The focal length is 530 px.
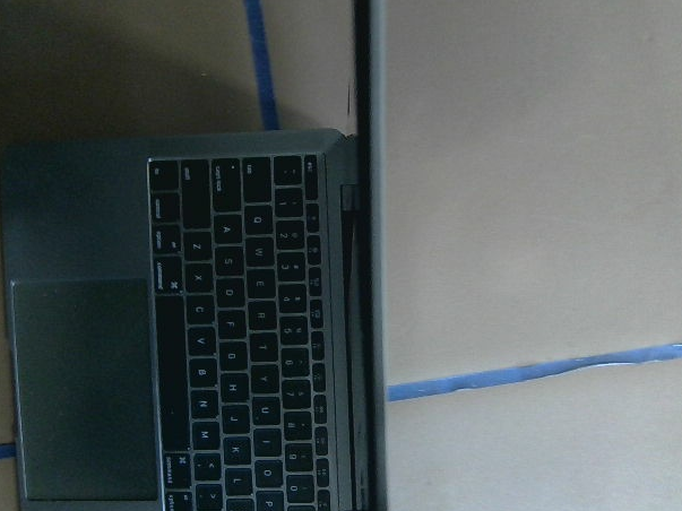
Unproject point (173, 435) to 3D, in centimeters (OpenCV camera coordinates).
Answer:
(-9.2, 9.9, 28.8)

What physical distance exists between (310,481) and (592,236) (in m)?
0.223

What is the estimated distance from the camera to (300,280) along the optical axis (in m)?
0.281

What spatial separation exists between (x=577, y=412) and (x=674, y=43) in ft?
0.777

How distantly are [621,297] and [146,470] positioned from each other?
30.2cm

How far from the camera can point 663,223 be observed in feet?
1.077

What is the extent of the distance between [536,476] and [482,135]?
0.217 m

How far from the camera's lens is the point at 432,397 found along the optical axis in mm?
329

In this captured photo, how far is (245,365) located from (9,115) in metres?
0.215

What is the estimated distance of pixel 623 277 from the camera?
0.329 meters

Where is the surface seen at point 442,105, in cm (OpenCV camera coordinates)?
(6.3, -9.2, 32.6)

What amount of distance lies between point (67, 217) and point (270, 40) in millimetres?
159

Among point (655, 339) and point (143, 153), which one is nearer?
point (143, 153)

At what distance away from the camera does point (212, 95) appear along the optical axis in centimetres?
32.4

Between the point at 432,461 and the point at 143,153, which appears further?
the point at 432,461

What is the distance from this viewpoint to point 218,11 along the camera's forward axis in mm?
323

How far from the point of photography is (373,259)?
0.124 m

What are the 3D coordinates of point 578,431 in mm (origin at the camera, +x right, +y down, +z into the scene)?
(150, 111, 331)

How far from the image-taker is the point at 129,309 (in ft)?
0.963

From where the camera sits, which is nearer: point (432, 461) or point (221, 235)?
point (221, 235)

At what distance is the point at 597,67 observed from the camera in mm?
326
